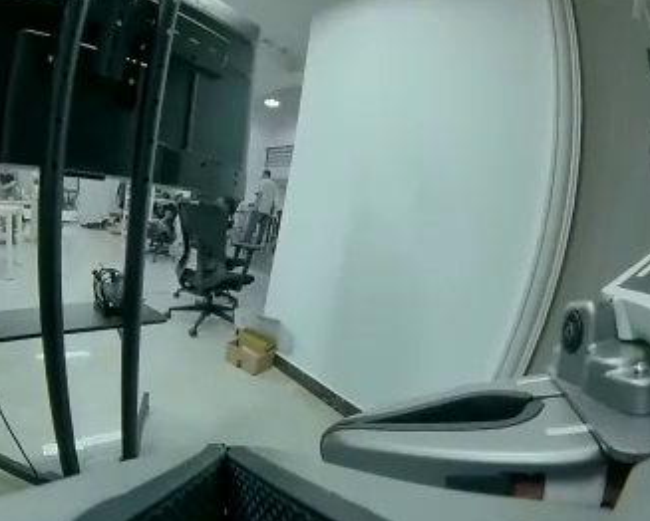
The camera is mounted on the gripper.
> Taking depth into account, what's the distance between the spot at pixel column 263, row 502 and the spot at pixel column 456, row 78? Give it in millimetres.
1646
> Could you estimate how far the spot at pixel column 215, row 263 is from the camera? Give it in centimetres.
202.7
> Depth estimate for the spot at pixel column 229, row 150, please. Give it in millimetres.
935
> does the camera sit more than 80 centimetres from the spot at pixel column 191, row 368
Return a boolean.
true
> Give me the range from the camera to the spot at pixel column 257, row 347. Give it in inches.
70.4
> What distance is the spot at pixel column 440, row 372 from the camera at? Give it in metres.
1.298
